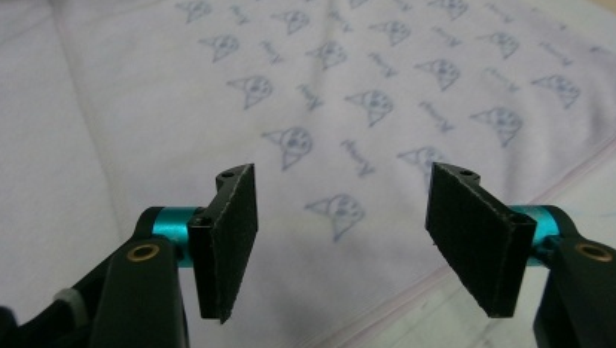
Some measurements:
For this image, determine the depth of point column 136, row 255.

Approx. 2.6 inches

For this image, determine the depth of point column 578, row 109.

Approx. 8.4 inches

For this image, determine the depth of point column 347, row 210.

Approx. 6.7 inches

For this image, determine the depth of point column 104, row 253.

Approx. 6.2 inches

For this image, determine the depth of point column 392, row 326.

Approx. 5.6 inches

For this image, determine the depth of point column 368, row 100.

Approx. 8.3 inches

